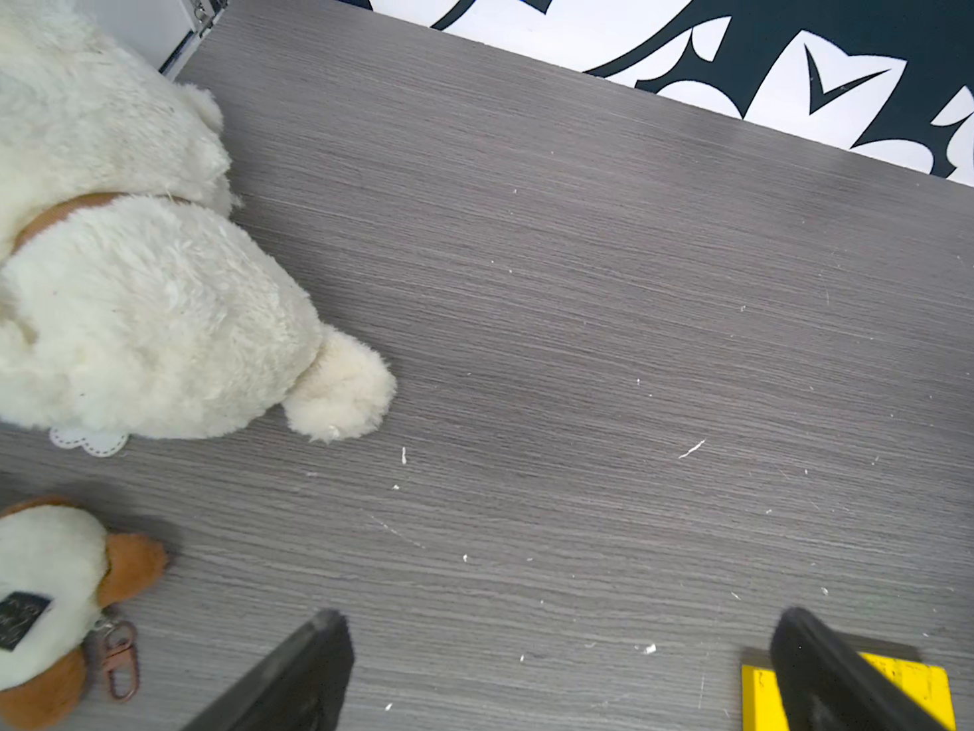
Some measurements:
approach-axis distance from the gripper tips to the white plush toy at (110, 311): 10.8 cm
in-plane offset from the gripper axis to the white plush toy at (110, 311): 17.5 cm to the left, 3.3 cm up
